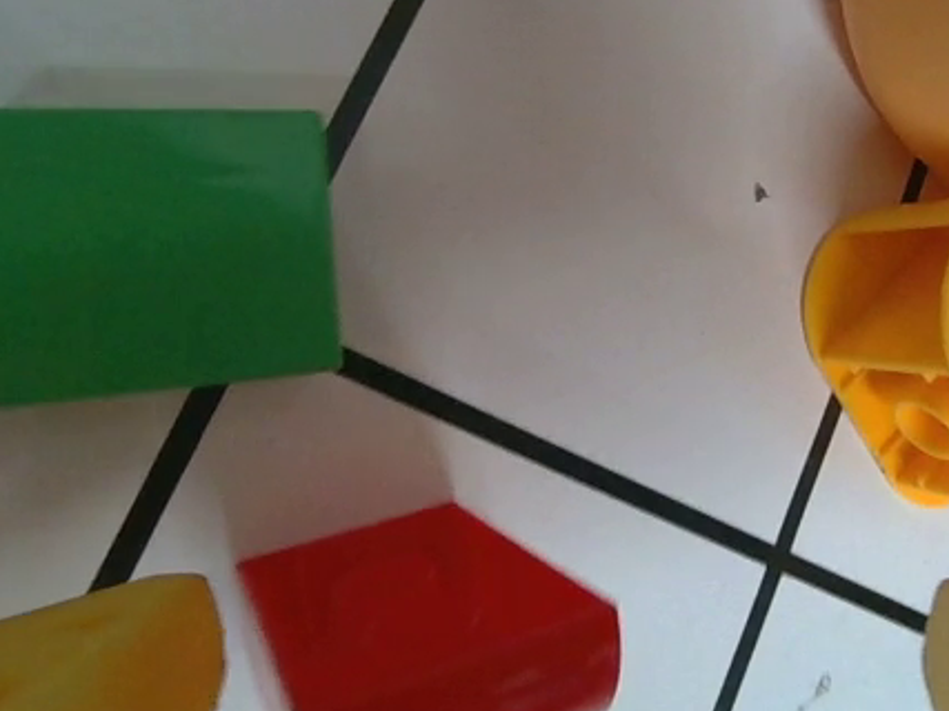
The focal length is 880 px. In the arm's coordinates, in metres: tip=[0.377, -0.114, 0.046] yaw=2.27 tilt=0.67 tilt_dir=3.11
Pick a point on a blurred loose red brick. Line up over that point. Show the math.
Blurred loose red brick: pixel (443, 652)
Going straight down, the gripper lands at: (573, 620)
Error right in the picture: about -0.016 m
Error up in the picture: about 0.000 m
Picture right, in the arm's axes = (cos(yaw), sin(yaw)) = (cos(2.27), sin(2.27)) = (-0.644, 0.765)
Picture up, in the arm's axes = (-sin(yaw), cos(yaw)) = (-0.765, -0.644)
Move = error right * picture right + error up * picture up = -0.016 * (-0.644, 0.765) + 0.000 * (-0.765, -0.644) = (0.010, -0.012) m
Target = tip + move = (0.377, -0.114) + (0.010, -0.012) = (0.387, -0.126) m
Distance to move = sqrt(0.010^2 + (-0.012)^2) = 0.016 m
Lined up before the move (within 0.02 m)? 0.016 < 0.02, so yes
